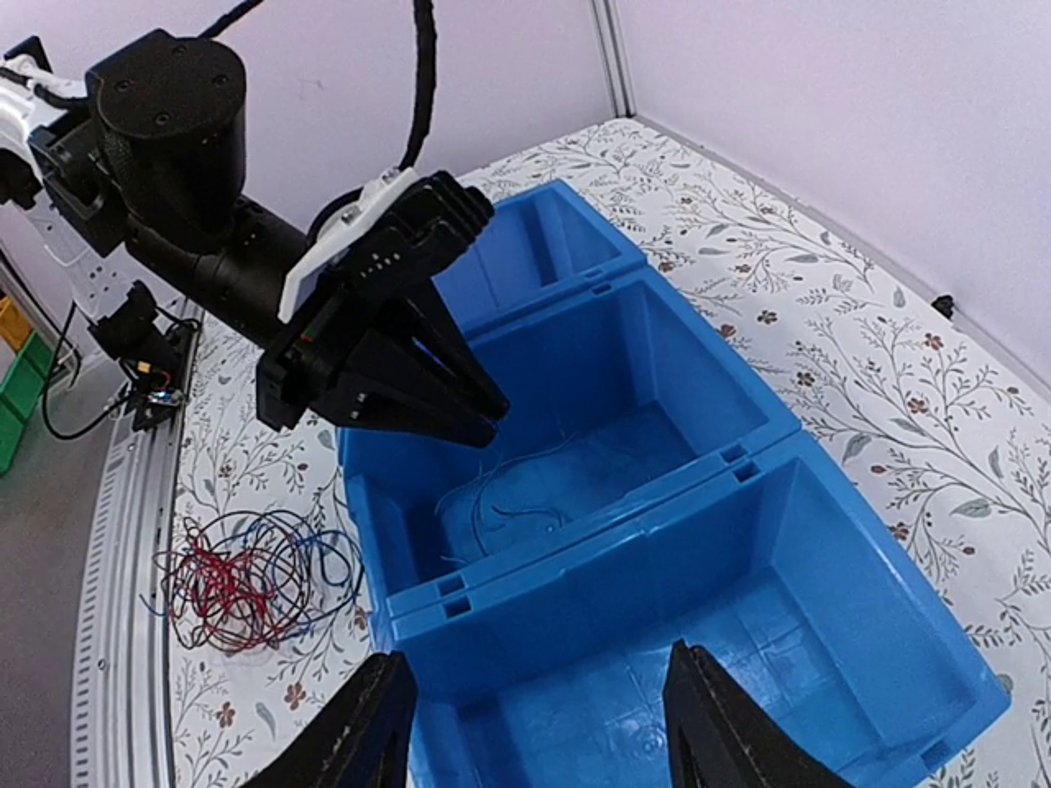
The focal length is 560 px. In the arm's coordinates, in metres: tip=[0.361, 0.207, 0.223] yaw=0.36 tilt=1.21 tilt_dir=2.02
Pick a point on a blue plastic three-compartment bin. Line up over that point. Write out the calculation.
Blue plastic three-compartment bin: pixel (651, 504)
Going straight down, the gripper lands at: (625, 766)
Error right in the image ≈ 0.027 m
Error up in the image ≈ 0.095 m
Image right, in the arm's axes = (cos(yaw), sin(yaw)) = (cos(0.36), sin(0.36)) = (0.936, 0.352)
Image up, in the arm's axes = (-sin(yaw), cos(yaw)) = (-0.352, 0.936)
Move = error right · image right + error up · image up = 0.027 · (0.936, 0.352) + 0.095 · (-0.352, 0.936) = (-0.008, 0.098) m
Target = tip + move = (0.361, 0.207) + (-0.008, 0.098) = (0.353, 0.305) m
Length of the move = √((-0.008)² + 0.098²) = 0.098 m
Lined up before moving (within 0.02 m)? 0.098 ≥ 0.02, so no
